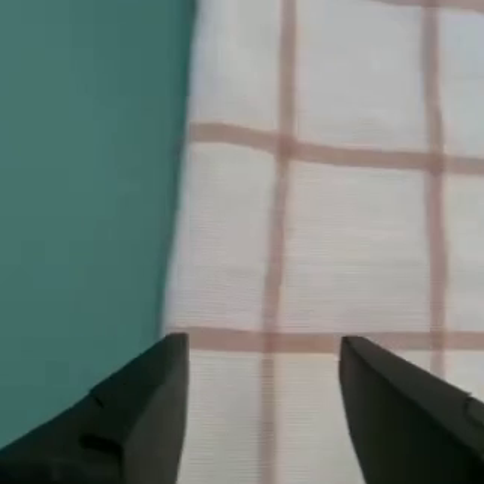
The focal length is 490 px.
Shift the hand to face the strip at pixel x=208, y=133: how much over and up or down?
Shift 1.4 cm left and 4.0 cm up.
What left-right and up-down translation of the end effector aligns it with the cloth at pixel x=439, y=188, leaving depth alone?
The offset is 7.6 cm right and 2.0 cm up.
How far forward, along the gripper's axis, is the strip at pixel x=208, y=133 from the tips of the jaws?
Roughly 9.5 cm.
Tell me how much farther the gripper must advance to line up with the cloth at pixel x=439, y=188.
Roughly 9.3 cm ahead of the tips.
